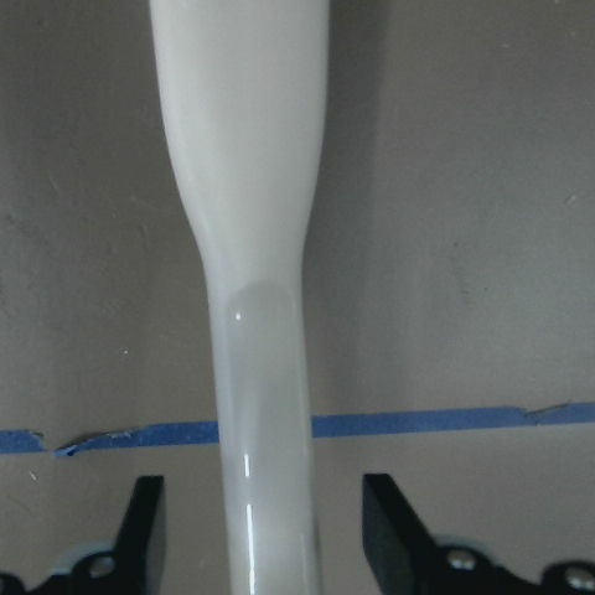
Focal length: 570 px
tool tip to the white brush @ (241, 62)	11.6 centimetres
